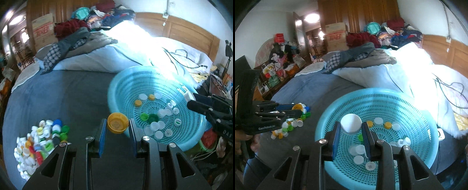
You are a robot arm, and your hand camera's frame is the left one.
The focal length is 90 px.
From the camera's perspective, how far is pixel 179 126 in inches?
10.94

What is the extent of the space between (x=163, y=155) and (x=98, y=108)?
0.296m

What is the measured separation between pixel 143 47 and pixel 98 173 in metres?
0.692

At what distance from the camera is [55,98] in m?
0.363

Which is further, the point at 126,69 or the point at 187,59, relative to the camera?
the point at 187,59

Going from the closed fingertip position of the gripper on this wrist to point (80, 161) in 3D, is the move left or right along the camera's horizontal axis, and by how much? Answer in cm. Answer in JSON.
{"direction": "left", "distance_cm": 2.6}

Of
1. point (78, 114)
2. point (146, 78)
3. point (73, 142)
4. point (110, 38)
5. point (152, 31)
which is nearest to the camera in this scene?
point (73, 142)

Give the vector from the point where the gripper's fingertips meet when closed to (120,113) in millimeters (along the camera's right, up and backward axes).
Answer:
(5, 14, 8)

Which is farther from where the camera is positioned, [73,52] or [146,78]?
[73,52]

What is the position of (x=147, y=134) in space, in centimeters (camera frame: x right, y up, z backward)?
(10.0, -11.6, -26.6)

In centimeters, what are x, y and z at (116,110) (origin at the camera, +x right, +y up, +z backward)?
(-0.1, -2.8, -21.0)

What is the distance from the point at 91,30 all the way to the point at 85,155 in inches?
72.80

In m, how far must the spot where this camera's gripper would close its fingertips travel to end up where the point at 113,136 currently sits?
0.155

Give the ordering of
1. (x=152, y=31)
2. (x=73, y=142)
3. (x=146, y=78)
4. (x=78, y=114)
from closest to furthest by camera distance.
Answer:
(x=73, y=142) < (x=78, y=114) < (x=146, y=78) < (x=152, y=31)

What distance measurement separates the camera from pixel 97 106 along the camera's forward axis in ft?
1.119

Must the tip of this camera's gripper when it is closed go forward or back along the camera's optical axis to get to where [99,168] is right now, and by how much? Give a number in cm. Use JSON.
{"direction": "forward", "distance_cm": 5.8}

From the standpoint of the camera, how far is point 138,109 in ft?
1.118

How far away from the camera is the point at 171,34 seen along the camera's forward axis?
2.646ft

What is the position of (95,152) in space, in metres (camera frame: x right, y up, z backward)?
(-0.018, -0.045, -0.064)

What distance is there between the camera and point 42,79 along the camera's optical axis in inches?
18.98

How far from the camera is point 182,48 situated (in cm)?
60.3

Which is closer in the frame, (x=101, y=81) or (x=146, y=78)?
(x=146, y=78)

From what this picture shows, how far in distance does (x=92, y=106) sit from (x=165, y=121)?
11.65 inches

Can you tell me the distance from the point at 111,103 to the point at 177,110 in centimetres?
29.6

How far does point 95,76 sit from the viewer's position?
1.596 ft

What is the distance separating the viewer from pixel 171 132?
258 mm

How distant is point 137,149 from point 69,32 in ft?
5.380
